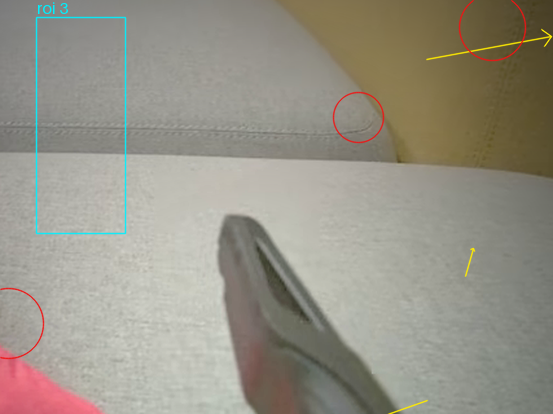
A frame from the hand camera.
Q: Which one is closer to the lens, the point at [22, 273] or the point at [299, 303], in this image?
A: the point at [299, 303]
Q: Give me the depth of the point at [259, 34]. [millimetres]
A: 821 mm
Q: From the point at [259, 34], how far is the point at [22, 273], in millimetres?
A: 601 mm
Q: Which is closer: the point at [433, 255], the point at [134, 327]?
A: the point at [134, 327]
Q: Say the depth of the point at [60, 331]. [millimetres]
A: 254 mm
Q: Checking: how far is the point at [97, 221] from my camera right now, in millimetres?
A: 338 mm
